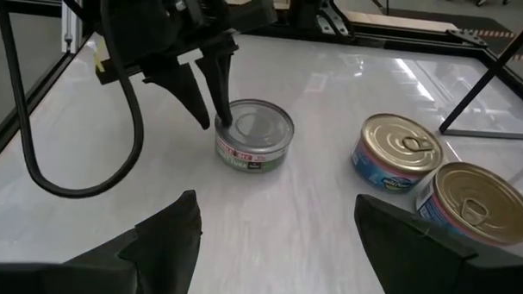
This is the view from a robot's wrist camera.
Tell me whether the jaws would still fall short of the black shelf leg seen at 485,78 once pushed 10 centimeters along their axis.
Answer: yes
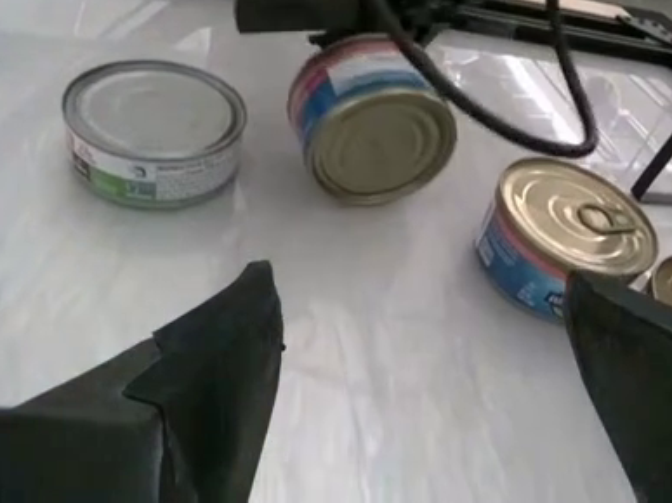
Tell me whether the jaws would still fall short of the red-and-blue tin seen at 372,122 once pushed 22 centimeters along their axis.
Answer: no
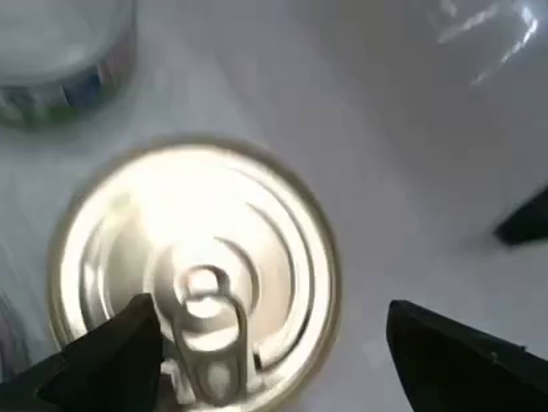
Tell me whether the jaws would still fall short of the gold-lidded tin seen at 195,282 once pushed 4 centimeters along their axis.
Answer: no
